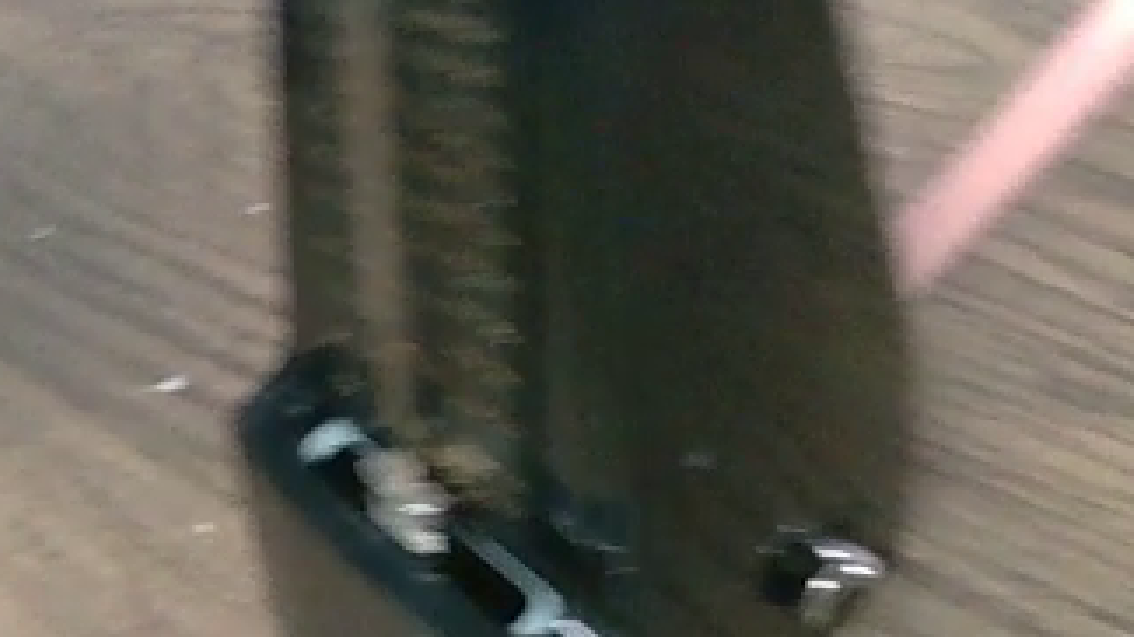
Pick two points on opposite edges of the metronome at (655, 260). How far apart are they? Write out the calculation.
True size ≈ 8.7 cm
Edges: (288, 260), (887, 260)
Apparent size = 887 - 288 = 599 px
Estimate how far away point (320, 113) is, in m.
0.172
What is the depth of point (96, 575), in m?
0.302
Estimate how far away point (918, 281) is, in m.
0.268
